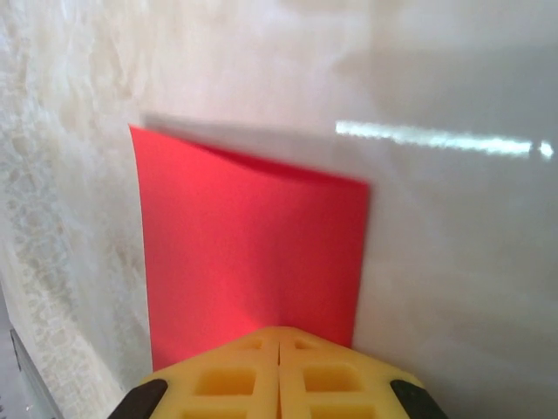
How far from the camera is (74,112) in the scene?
163 mm

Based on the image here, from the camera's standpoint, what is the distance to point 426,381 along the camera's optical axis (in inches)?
2.64

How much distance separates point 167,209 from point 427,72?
0.088 metres

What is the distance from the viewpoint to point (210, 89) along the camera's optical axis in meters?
0.092

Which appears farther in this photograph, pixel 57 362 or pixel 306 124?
pixel 57 362

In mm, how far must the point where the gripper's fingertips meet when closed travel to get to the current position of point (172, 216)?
54

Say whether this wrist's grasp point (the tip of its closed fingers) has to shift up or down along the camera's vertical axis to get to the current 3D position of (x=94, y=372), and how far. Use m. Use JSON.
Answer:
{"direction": "down", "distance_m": 0.078}

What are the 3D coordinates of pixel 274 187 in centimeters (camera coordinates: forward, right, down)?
(8.0, -0.1, -0.6)

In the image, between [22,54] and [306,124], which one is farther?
[22,54]

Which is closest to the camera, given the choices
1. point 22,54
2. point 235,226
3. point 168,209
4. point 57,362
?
point 235,226

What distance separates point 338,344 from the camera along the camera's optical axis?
0.079 meters

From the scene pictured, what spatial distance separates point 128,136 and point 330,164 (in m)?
0.092

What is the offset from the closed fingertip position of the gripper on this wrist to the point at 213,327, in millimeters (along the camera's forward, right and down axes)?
(19, -22, 2)

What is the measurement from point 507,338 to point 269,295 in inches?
2.07

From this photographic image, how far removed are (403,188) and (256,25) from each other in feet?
0.162

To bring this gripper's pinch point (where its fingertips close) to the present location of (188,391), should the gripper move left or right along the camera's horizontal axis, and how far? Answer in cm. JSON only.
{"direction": "left", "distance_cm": 1.7}

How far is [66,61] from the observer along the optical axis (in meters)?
0.156

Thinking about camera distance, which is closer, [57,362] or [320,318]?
[320,318]

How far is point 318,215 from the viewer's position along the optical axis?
0.243 ft

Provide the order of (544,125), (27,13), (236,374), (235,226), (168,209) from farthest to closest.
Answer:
1. (27,13)
2. (168,209)
3. (235,226)
4. (236,374)
5. (544,125)

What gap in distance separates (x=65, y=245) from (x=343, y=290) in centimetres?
21.5

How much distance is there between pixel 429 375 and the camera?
66mm

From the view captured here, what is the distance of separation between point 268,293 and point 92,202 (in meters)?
0.125

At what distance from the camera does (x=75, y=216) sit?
0.196 metres

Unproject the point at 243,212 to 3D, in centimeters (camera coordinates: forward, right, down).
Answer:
(8.9, -0.9, 0.0)

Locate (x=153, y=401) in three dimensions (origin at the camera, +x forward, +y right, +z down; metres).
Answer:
(0.057, -0.021, 0.031)

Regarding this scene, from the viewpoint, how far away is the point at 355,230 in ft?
0.229
